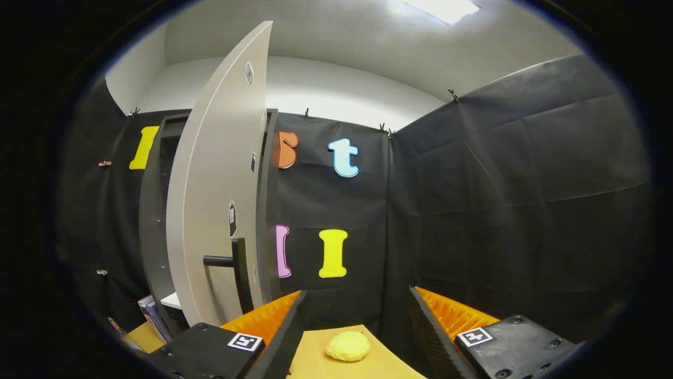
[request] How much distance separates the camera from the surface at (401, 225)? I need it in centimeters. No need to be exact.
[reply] Close to 97 centimeters.
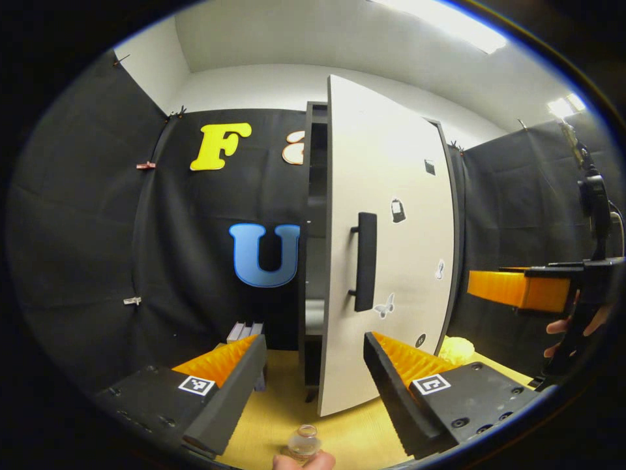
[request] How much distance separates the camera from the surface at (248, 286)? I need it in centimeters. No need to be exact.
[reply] Close to 81 centimeters.
